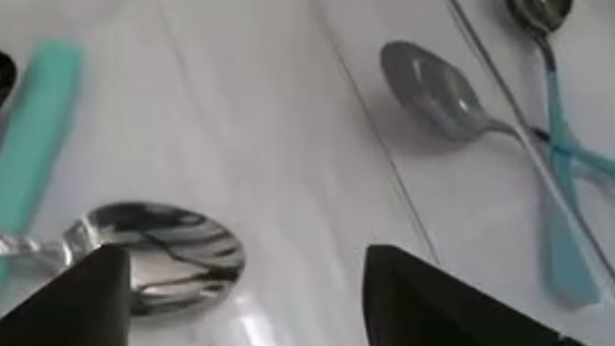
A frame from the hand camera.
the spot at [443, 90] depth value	300 mm
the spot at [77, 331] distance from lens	73 mm
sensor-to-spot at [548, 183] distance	319 mm
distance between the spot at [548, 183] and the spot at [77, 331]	275 mm
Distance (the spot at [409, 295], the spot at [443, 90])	217 mm
